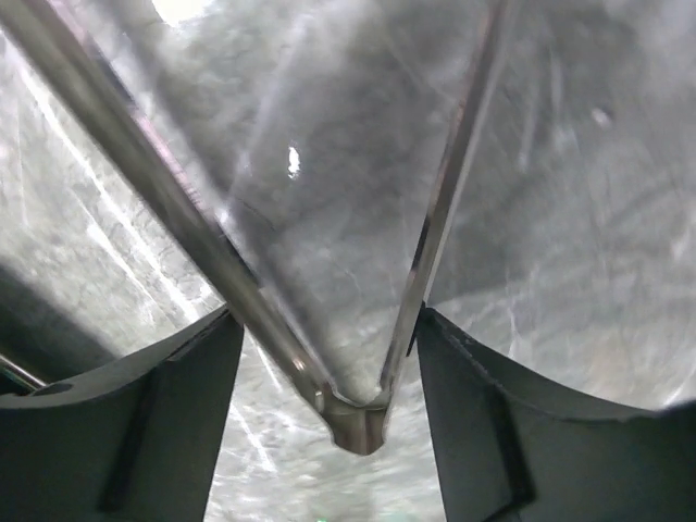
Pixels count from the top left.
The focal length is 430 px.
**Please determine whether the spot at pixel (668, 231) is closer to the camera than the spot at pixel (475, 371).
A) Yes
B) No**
B

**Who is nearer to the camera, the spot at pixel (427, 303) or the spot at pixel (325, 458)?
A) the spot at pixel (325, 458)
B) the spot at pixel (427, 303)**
B

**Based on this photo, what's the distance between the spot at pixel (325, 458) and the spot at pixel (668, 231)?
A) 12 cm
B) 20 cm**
B

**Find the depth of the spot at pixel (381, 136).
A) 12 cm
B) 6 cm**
A

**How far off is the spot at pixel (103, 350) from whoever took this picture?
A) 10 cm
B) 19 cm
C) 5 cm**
B

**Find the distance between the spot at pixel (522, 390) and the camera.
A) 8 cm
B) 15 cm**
A

